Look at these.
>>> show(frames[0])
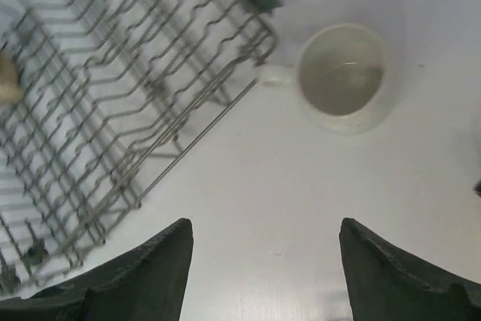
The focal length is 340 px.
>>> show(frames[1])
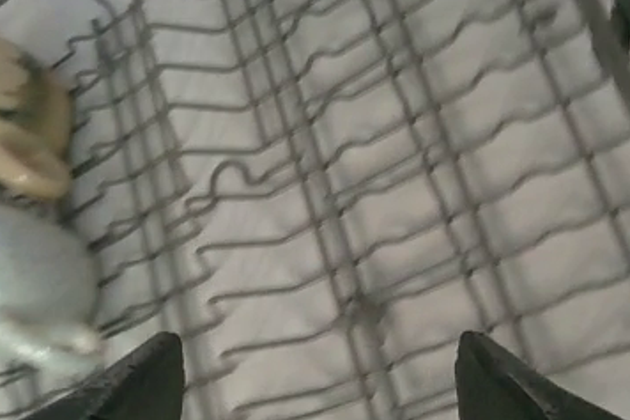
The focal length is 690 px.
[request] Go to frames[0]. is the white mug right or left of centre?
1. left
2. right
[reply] 2. right
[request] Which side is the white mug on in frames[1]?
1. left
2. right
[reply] 1. left
